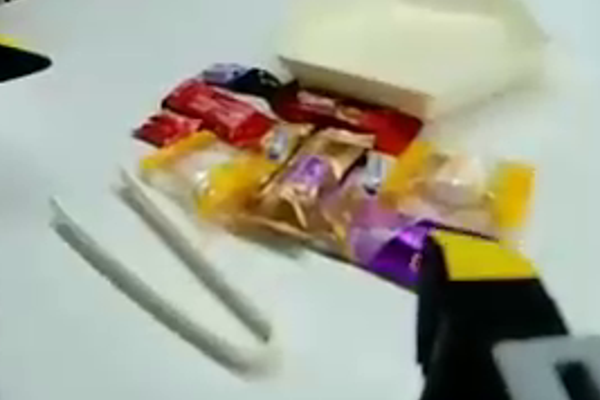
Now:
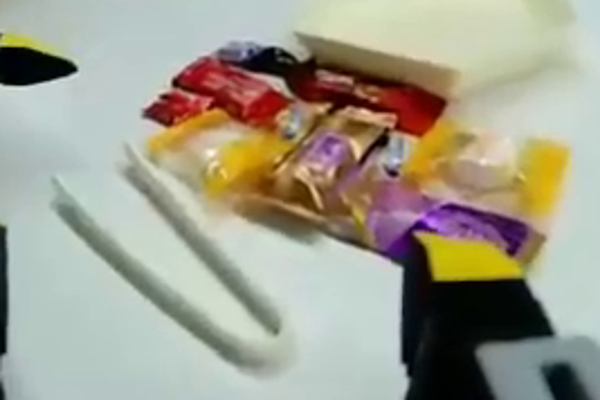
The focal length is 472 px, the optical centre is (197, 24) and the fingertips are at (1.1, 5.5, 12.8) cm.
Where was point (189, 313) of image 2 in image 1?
[184, 323]
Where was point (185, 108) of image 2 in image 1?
[175, 130]
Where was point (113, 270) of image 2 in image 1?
[111, 285]
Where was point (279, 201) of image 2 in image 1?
[266, 219]
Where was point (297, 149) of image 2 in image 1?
[282, 169]
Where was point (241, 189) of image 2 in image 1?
[230, 209]
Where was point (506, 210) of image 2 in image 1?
[477, 226]
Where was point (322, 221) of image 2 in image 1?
[306, 237]
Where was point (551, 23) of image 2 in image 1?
[525, 45]
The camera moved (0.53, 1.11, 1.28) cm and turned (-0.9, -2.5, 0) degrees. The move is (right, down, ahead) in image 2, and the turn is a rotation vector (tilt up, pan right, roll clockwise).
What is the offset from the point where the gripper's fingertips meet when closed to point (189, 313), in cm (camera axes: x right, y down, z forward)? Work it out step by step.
Match in image 1: (184, 323)
Lens distortion: too large to triangulate
Depth by eye ≈ 15.0 cm
Right of the camera ≈ -0.3 cm
Down from the camera ≈ 10.6 cm
From the fingertips = (right, down, depth) − fingertips = (-0.3, 10.6, 15.0) − (1.1, 5.5, 12.8) = (-1.4, 5.1, 2.2) cm
If I closed now, would that point be between the fingertips? no
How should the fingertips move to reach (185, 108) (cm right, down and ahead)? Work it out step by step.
Match in image 1: (175, 130)
Lens distortion: small
Corrected for the turn = (175, 130) rotated by (0.9, 2.5, 0) degrees = (196, 122)
Shift in y = 122 − 108 = 14 px
Pixels from centre = 122 − 24 = 98 px
Depth = (focal length × move down − pixels from centre × move ahead) ÷ shift = (472 × 1.11 − 98 × 1.28) ÷ 14 = (523.92 − 125.44) ÷ 14 = 398.48 ÷ 14 = 28.5 cm
Right of the camera = (x − centre x) × depth ÷ focal length = (185 − 197) × 28.5 ÷ 472 = -0.7 cm
Down from the camera = (y − centre y) × depth ÷ focal length = (108 − 24) × 28.5 ÷ 472 = 5.1 cm
From the fingertips = (right, down, depth) − fingertips = (-0.7, 5.1, 28.5) − (1.1, 5.5, 12.8) = (-1.8, -0.4, 15.7) cm
If I closed now, would that point be between the fingertips? no
